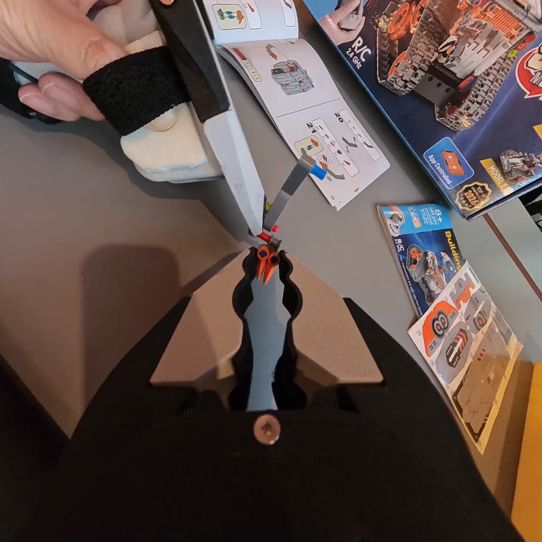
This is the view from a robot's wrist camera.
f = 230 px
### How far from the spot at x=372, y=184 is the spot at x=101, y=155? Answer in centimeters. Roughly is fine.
25

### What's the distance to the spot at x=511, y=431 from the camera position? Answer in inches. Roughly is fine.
9

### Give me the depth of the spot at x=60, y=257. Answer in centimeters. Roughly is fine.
12

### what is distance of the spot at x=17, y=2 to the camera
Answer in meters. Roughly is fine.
0.08

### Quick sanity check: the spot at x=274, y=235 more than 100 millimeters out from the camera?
Yep.

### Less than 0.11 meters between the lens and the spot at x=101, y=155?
Nope.

